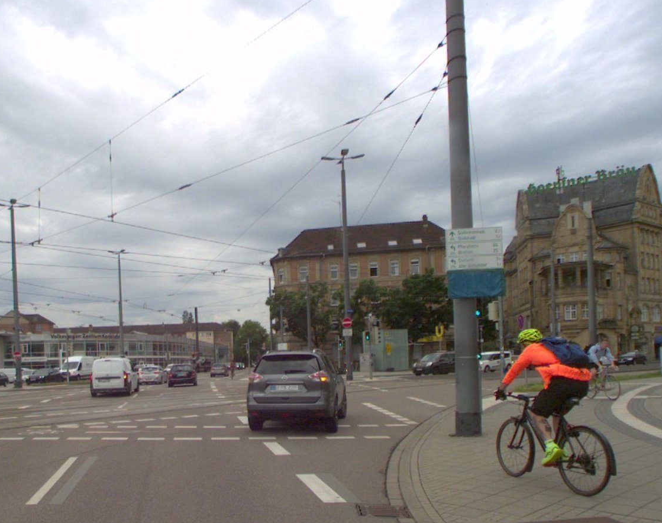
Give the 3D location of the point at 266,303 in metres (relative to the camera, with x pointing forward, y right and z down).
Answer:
(72.59, -8.25, 5.04)

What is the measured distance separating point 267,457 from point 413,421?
19.2 ft

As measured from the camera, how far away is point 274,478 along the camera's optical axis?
23.1 ft

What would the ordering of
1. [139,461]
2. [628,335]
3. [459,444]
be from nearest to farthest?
[139,461], [459,444], [628,335]

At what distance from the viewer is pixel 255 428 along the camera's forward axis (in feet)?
36.6

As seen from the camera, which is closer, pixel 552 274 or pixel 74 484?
pixel 74 484

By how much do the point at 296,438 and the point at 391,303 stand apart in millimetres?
61843

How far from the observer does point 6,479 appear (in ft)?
20.6

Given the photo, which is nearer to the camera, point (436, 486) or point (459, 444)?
point (436, 486)

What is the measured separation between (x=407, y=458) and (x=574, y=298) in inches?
2990

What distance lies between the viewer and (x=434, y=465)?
8157 millimetres

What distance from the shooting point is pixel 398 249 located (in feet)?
268

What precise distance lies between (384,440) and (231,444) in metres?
2.80

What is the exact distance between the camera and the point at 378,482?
7112 mm

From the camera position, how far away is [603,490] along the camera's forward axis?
253 inches

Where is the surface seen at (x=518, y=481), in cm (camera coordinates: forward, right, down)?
(705, 207, 251)

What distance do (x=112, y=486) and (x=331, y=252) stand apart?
75196 millimetres

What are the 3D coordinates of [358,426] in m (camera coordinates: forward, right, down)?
(12.81, 0.57, 3.55)

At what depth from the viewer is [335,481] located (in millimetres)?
7077

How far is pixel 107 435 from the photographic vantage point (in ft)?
33.8

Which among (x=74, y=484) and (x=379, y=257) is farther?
(x=379, y=257)

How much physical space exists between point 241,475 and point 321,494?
1.37m

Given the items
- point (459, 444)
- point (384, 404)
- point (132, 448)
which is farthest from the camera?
point (384, 404)
